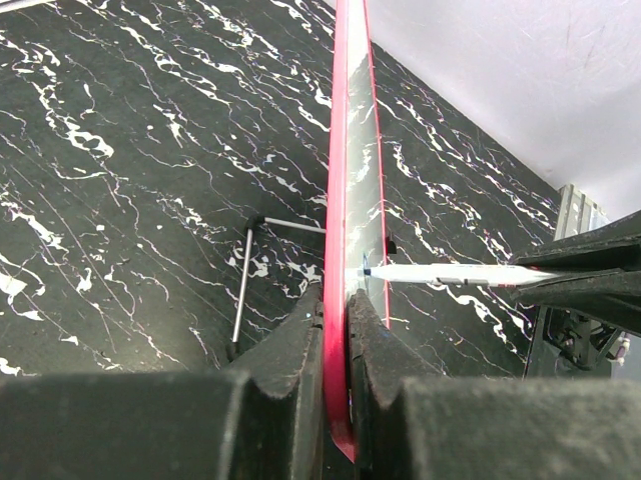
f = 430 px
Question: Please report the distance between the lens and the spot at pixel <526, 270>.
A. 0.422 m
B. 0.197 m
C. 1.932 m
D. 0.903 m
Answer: B. 0.197 m

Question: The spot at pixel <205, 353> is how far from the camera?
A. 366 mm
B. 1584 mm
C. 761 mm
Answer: A. 366 mm

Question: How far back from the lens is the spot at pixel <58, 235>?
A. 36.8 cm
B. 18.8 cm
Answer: A. 36.8 cm

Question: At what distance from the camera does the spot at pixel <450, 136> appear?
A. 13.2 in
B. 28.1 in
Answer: B. 28.1 in

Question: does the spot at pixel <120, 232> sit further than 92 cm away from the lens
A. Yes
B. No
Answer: B. No

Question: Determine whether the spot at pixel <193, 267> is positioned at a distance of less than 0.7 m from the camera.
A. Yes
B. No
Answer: A. Yes

